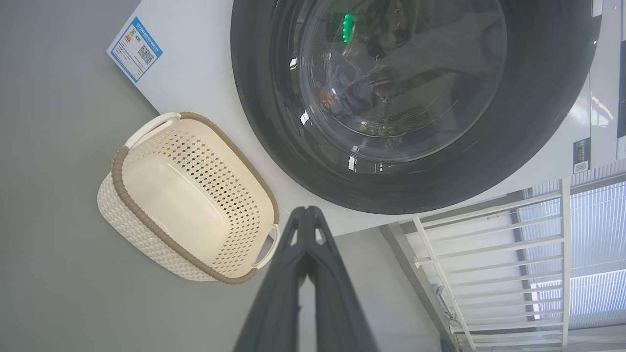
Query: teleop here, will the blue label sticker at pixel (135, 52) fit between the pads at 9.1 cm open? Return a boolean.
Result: true
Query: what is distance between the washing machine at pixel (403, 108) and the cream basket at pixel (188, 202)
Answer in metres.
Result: 0.456 m
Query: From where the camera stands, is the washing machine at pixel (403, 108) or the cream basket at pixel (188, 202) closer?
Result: the washing machine
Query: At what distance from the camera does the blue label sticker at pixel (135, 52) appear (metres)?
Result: 0.412 m
